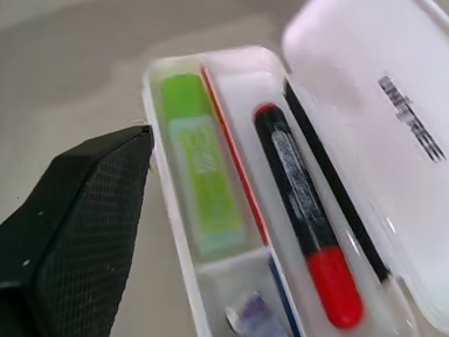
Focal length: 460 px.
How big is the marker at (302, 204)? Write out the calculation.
Real size ≈ 12.3 cm
Endpoints: (263, 104), (352, 327)
Size in pixels = sqrt((352 - 263)^2 + (327 - 104)^2) = 240 px
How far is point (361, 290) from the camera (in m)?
0.214
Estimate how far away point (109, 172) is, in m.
0.077
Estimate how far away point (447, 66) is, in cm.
23.1
